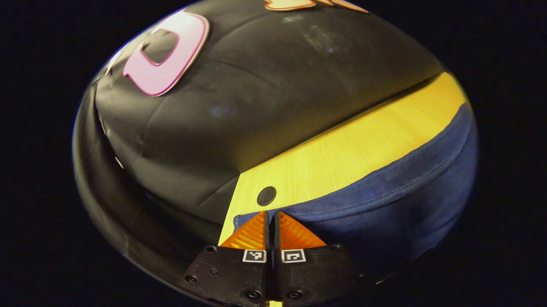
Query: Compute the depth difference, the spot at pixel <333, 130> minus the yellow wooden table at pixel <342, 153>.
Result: Close to 47 millimetres.
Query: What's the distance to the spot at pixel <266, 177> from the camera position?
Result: About 342 millimetres from the camera.
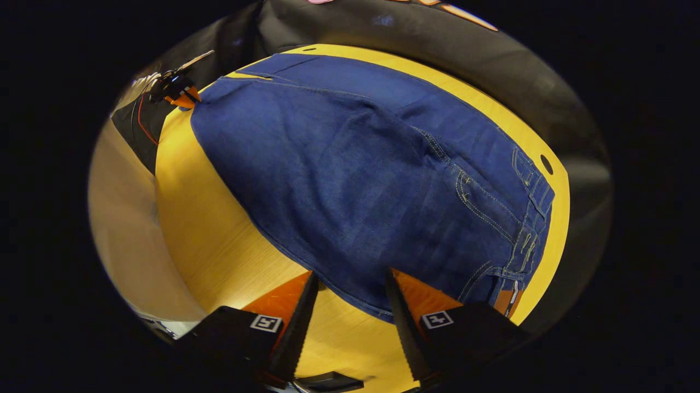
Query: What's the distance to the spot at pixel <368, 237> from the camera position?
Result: About 161 millimetres from the camera.
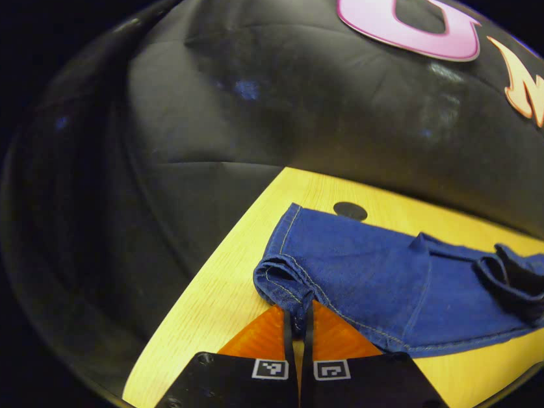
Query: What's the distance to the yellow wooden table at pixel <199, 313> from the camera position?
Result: About 138 millimetres from the camera.
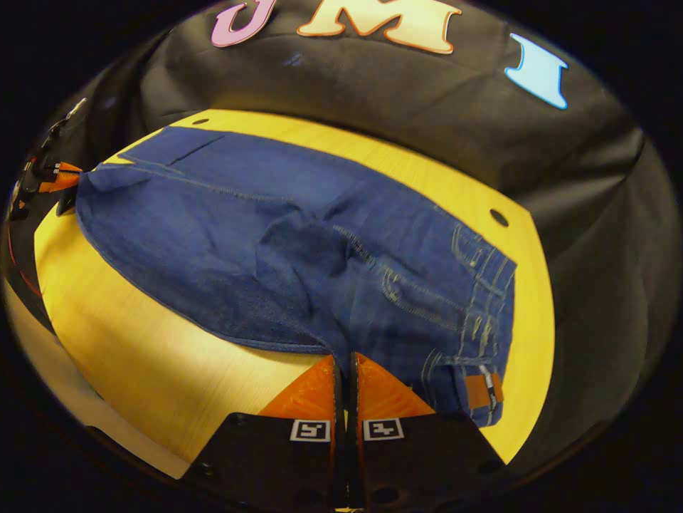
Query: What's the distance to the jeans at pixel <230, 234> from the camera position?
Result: About 249 millimetres from the camera.
